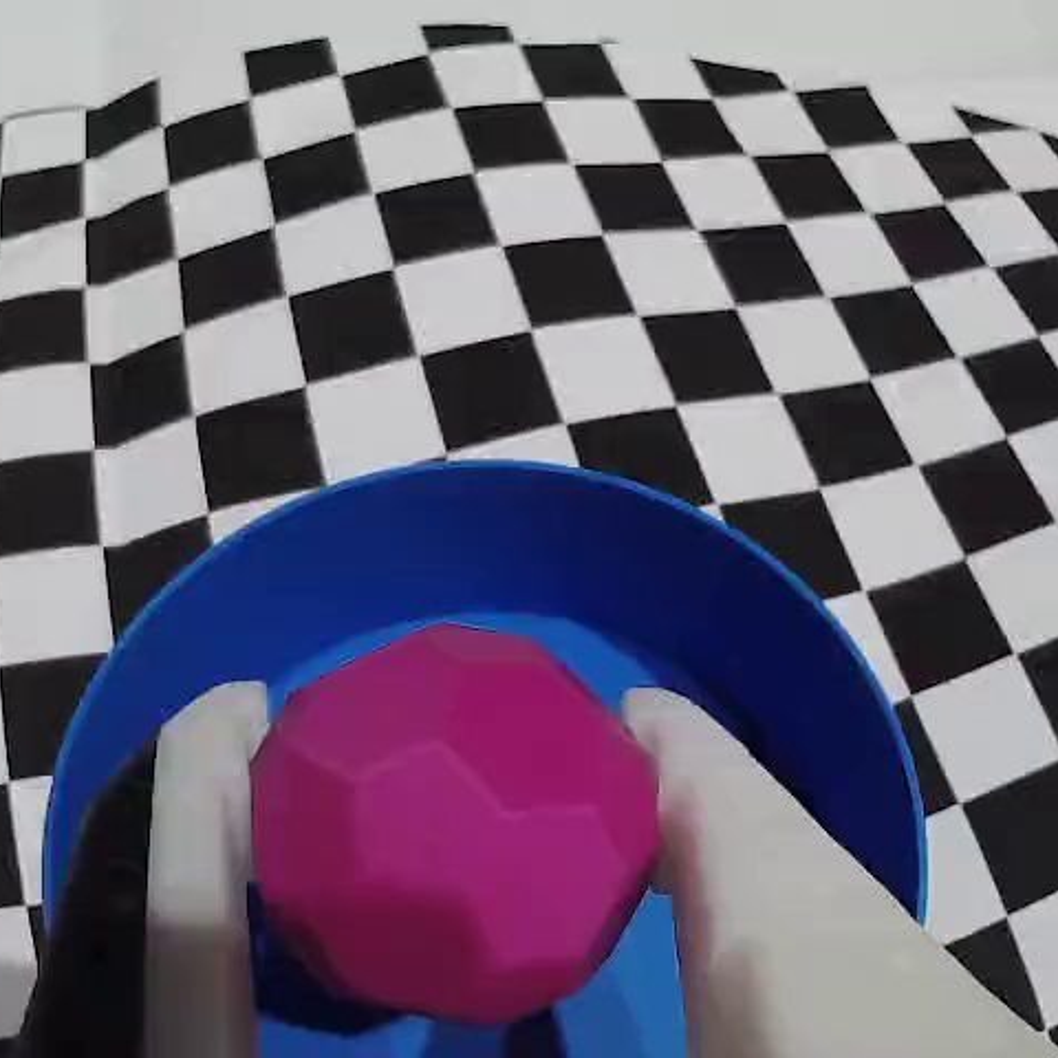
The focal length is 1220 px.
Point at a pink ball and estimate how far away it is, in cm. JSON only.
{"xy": [457, 836], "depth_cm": 9.1}
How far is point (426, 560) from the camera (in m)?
0.169
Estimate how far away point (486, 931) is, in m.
0.091
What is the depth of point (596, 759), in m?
0.097
